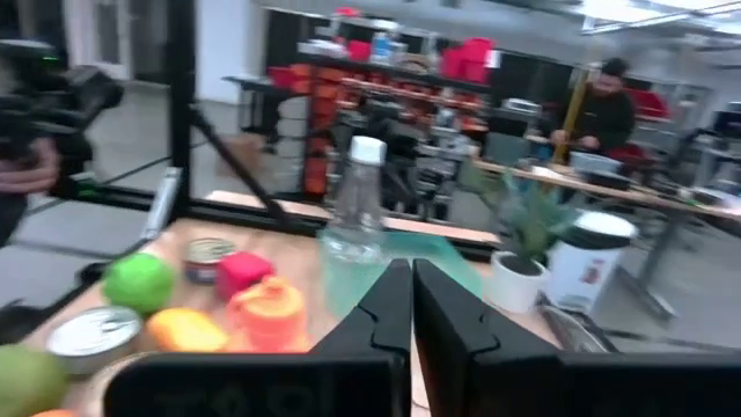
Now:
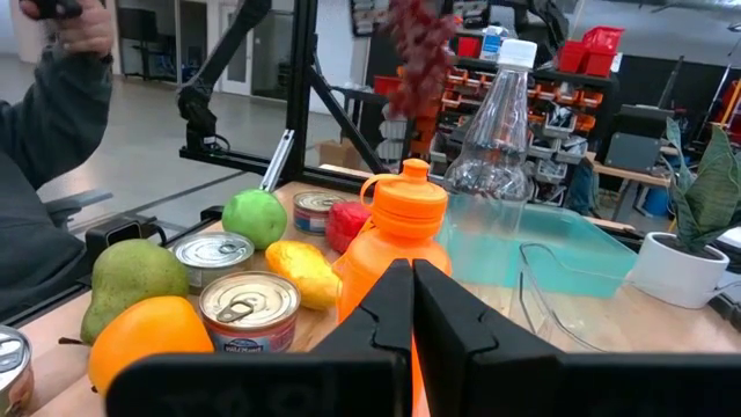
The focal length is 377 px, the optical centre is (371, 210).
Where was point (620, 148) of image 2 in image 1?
[495, 144]
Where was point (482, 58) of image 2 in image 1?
[372, 61]
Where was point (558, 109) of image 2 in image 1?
[442, 111]
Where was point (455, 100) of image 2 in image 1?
[350, 101]
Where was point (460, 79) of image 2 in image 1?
[353, 81]
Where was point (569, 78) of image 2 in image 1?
[451, 83]
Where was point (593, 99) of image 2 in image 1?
[472, 102]
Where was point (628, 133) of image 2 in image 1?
[500, 132]
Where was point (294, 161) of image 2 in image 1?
[180, 198]
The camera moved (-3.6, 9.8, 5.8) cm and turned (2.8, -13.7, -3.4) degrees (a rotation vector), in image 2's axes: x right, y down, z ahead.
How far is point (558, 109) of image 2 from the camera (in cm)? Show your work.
Same point in image 1: (442, 111)
Lens distortion: small
Without the rotation = (442, 111) rotated by (-2.8, 13.7, 3.4) degrees = (546, 131)
Parallax in y = 131 − 109 = 22 px
Pixels from centre = 131 − 210 = -79 px
Depth = (focal length × move down − pixels from centre × move ahead) / parallax = (377 × 9.8 − (-79) × 5.8) / 22 = (3694.6 − (-458.2)) / 22 = 4152.8 / 22 = 188.8 cm
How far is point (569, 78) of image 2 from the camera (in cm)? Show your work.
Same point in image 1: (451, 83)
Lens distortion: small
Without the rotation = (451, 83) rotated by (-2.8, 13.7, 3.4) degrees = (558, 101)
Parallax in y = 101 − 78 = 23 px
Pixels from centre = 101 − 210 = -109 px
Depth = (focal length × move down − pixels from centre × move ahead) / parallax = (377 × 9.8 − (-109) × 5.8) / 23 = (3694.6 − (-632.2)) / 23 = 4326.8 / 23 = 188.1 cm
